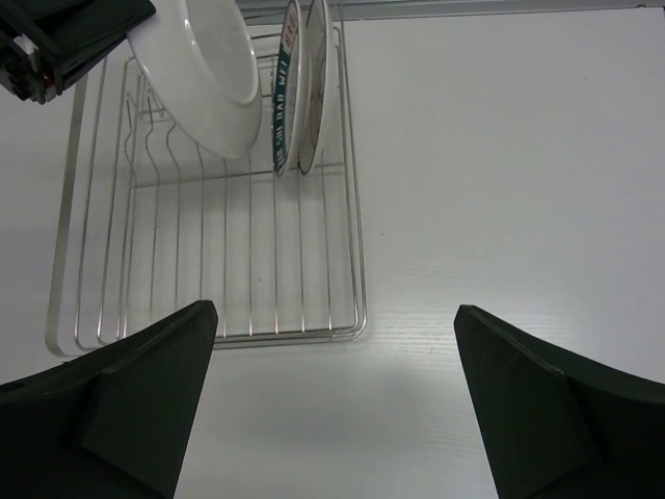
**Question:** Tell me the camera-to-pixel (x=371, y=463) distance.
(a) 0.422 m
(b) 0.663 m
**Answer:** a

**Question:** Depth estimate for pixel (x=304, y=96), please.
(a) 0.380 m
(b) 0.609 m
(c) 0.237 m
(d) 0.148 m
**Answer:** a

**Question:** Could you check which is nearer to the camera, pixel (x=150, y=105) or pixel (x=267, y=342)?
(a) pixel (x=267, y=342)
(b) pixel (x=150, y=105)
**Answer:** a

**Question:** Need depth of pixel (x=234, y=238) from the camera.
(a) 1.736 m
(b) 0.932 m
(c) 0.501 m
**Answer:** c

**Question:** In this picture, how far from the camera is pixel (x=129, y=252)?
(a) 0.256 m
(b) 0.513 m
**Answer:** b

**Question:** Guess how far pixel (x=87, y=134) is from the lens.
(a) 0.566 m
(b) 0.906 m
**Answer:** a

